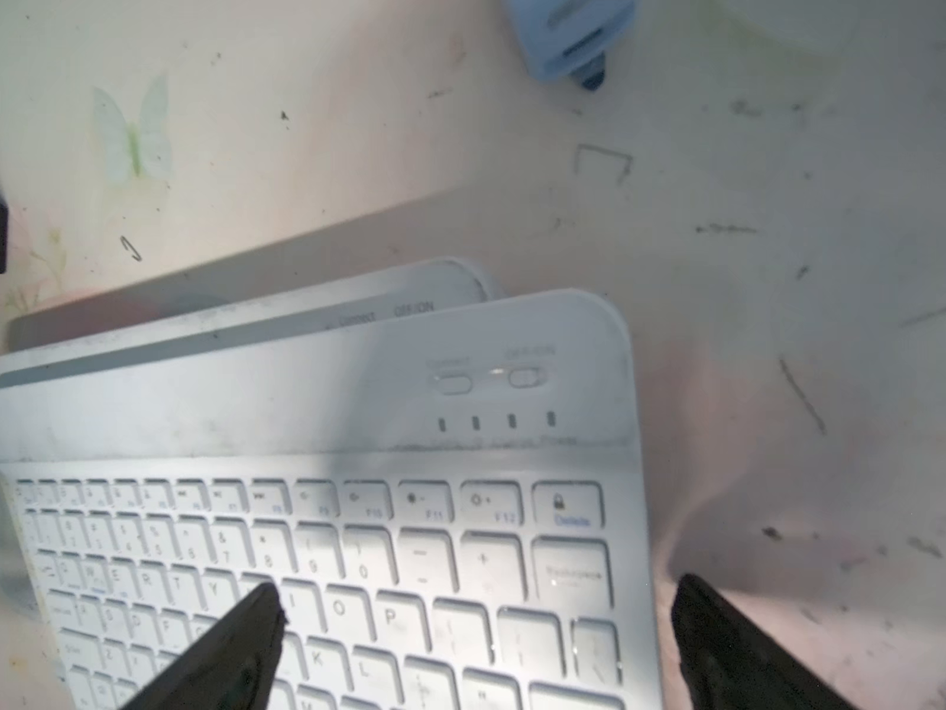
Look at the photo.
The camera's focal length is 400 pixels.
sideways and up-down fingertip shift to the light blue plastic stapler: 1 inch right, then 4 inches up
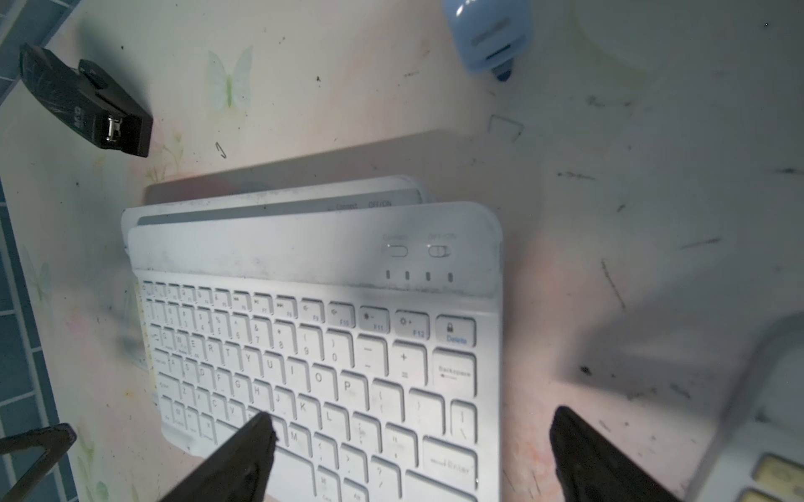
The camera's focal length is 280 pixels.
sideways and up-down fingertip shift to the black stapler: 9 inches left, then 4 inches up
